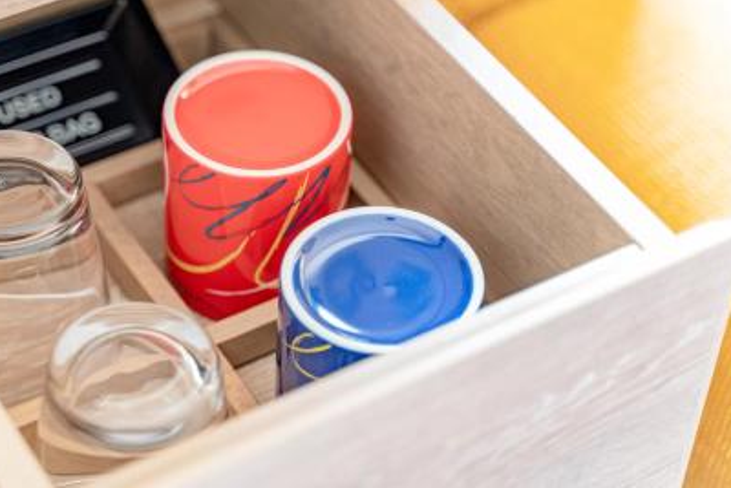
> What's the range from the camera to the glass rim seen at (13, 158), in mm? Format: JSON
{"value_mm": 956}
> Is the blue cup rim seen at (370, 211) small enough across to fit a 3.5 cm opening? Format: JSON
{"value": false}
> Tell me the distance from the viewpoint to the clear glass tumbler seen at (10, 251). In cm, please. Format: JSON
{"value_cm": 93.3}
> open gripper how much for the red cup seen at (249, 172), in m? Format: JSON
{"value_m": 0.079}
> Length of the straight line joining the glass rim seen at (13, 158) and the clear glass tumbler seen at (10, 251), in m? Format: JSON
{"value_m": 0.043}
